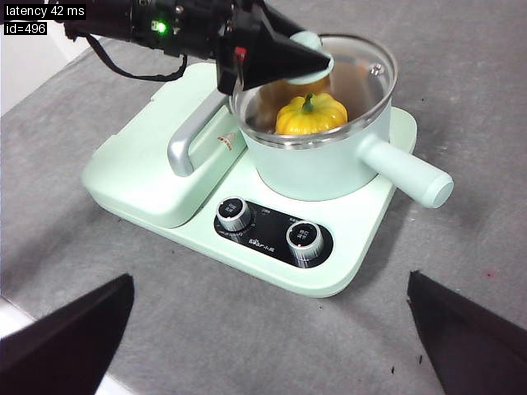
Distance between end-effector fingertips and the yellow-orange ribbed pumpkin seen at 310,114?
30.2cm
